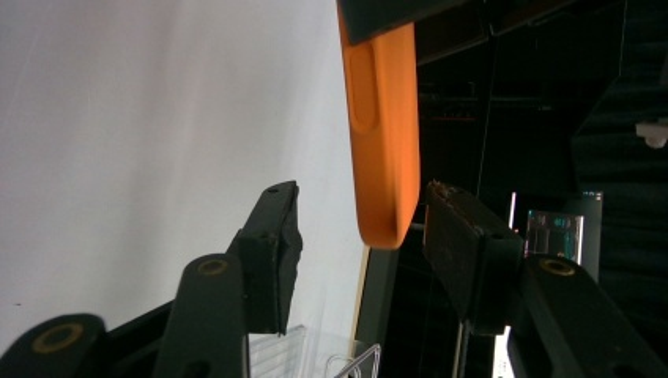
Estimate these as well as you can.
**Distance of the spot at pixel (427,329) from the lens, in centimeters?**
Approximately 179.6 cm.

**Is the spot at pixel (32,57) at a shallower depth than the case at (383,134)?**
No.

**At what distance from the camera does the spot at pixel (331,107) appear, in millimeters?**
I'd estimate 327 mm.

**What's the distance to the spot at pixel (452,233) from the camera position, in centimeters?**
About 8.4 cm from the camera.

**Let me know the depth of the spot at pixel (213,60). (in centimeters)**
Depth: 19.0 cm.

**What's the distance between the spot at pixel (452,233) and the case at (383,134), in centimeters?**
The distance is about 3.2 cm.

